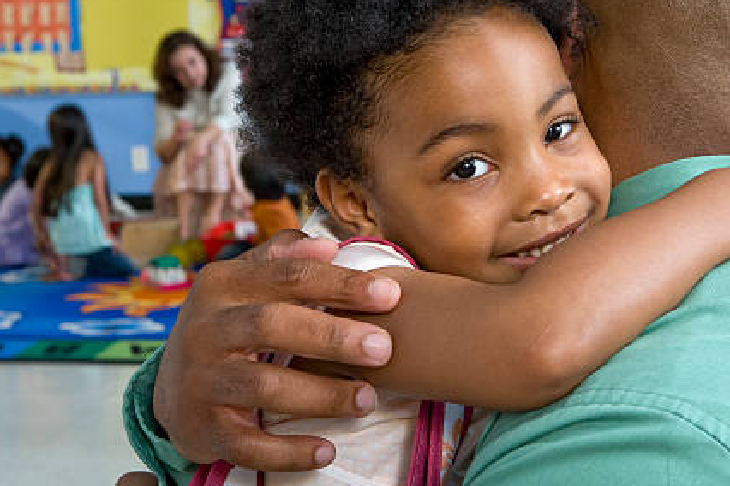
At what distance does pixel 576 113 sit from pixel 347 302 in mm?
320

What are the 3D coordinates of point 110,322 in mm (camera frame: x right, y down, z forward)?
(-1015, 318, 3931)

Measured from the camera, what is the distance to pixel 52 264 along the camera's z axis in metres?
5.04

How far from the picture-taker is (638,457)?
1.80ft

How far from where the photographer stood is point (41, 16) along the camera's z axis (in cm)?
706

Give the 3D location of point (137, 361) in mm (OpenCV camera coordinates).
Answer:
(-764, 400, 3317)

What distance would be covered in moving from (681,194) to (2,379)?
2959 millimetres

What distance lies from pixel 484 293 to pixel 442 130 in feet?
0.79

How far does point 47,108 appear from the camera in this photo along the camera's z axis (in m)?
7.23

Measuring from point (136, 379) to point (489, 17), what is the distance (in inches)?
20.0

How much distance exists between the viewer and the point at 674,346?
584 millimetres

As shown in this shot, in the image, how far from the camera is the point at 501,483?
59 centimetres

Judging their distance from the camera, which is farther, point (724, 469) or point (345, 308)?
point (345, 308)

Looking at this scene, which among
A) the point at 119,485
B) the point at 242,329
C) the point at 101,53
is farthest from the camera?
the point at 101,53

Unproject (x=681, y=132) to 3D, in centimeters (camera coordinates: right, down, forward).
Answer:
(27, -9, 83)

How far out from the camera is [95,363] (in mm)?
3358

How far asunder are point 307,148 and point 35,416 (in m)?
2.15

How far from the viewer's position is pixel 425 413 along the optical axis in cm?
76

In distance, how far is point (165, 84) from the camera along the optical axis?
17.5ft

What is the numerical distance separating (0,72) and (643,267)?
7.28 m

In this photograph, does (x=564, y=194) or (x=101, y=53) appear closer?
(x=564, y=194)

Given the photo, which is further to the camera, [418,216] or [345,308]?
[418,216]

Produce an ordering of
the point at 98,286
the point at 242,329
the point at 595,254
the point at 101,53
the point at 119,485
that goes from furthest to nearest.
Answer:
the point at 101,53 → the point at 98,286 → the point at 119,485 → the point at 242,329 → the point at 595,254
